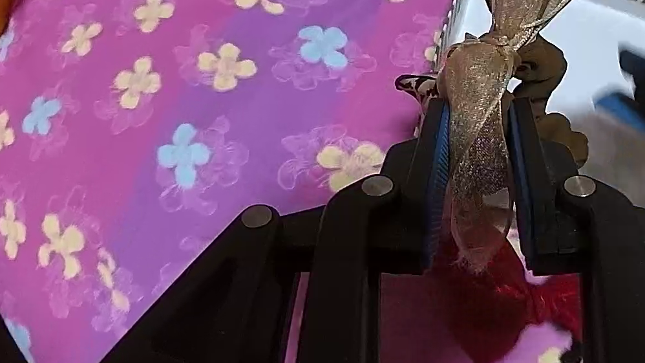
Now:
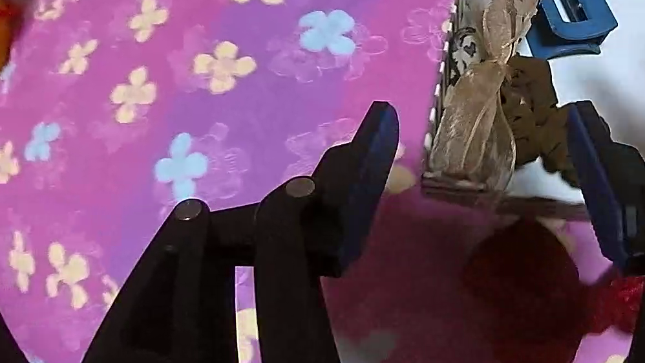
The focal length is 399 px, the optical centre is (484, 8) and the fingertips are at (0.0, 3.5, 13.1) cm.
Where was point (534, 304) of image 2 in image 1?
[486, 294]
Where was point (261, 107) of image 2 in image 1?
[261, 107]
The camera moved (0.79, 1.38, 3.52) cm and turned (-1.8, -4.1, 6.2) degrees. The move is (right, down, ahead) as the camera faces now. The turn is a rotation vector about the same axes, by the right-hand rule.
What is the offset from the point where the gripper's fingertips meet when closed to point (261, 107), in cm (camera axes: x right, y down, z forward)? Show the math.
Match in image 1: (261, 107)
Lens distortion: large, but it mostly cancels out here
With the camera's turn undone = (261, 107) rotated by (1.8, 4.1, -6.2) degrees = (309, 112)
Parallax in x = 309 - 261 = 48 px
Pixels from centre = 309 - 484 = -175 px
Depth = (focal length · move right - pixels from centre · move ahead) / parallax = (399 · 0.79 - (-175) · 3.52) / 48 = (315.21 - (-616)) / 48 = 931.21 / 48 = 19.4 cm
Right of the camera ≈ -12.5 cm
Down from the camera ≈ 5.6 cm
From the fingertips = (right, down, depth) - fingertips = (-12.5, 5.6, 19.4) - (0.0, 3.5, 13.1) = (-12.5, 2.1, 6.3) cm
If I closed now, would that point be between the fingertips? no
